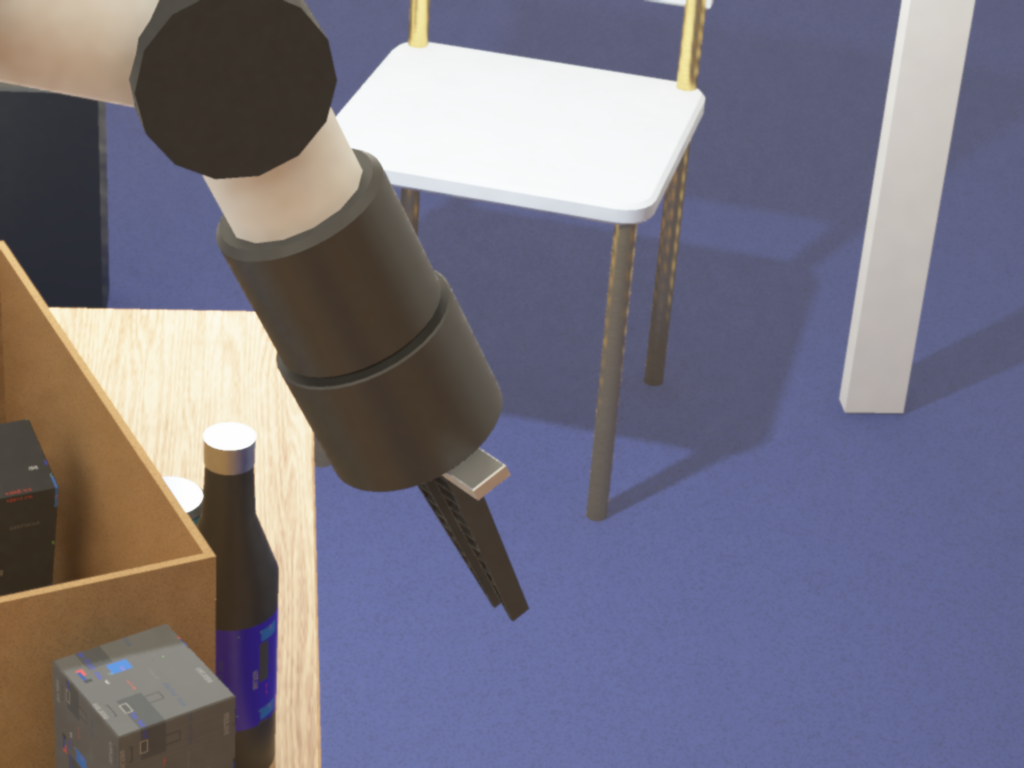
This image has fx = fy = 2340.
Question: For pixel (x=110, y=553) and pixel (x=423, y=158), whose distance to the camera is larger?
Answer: Pixel (x=423, y=158)

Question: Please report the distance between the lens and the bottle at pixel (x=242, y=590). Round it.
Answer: 1.4 m

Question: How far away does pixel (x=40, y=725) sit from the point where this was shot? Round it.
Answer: 1.3 m

